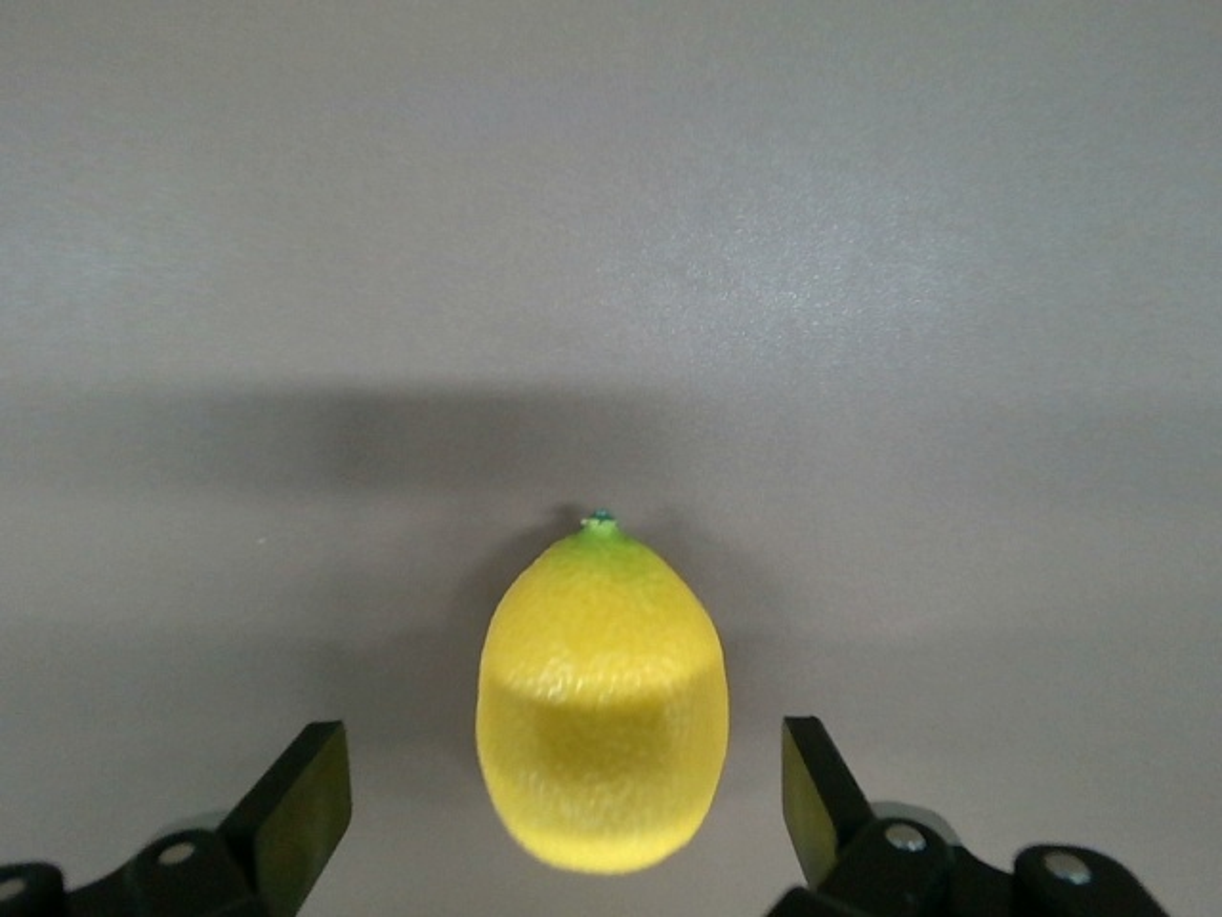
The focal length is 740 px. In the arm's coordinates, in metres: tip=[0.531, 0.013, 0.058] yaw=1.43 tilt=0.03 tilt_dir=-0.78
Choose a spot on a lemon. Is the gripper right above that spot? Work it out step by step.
Lemon: pixel (604, 698)
Spot straight below the gripper: (567, 730)
Error right in the picture: about 0.009 m
Error up in the picture: about 0.012 m
Picture right, in the arm's axes = (cos(yaw), sin(yaw)) = (cos(1.43), sin(1.43)) = (0.140, 0.990)
Picture up, in the arm's axes = (-sin(yaw), cos(yaw)) = (-0.990, 0.140)
Move = error right * picture right + error up * picture up = 0.009 * (0.140, 0.990) + 0.012 * (-0.990, 0.140) = (-0.011, 0.011) m
New position = tip + move = (0.531, 0.013) + (-0.011, 0.011) = (0.520, 0.024) m
Length of the move = sqrt((-0.011)^2 + 0.011^2) = 0.016 m
Lined up (within 0.02 m)? 0.016 < 0.02, so yes
